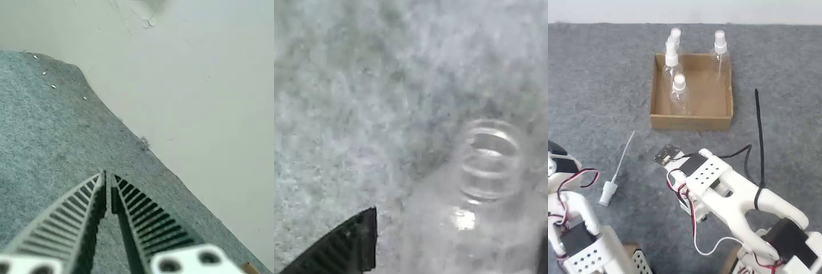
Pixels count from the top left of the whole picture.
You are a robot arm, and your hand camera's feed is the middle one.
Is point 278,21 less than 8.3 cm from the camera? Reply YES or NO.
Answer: NO.
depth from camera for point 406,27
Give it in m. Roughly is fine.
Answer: Depth: 0.11 m.
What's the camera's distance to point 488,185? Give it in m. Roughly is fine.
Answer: 0.12 m.
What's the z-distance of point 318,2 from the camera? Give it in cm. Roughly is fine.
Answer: The camera is 10 cm from point 318,2.
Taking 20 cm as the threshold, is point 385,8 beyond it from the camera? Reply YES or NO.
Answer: NO.
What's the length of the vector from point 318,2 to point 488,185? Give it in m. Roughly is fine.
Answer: Best guess: 0.07 m.
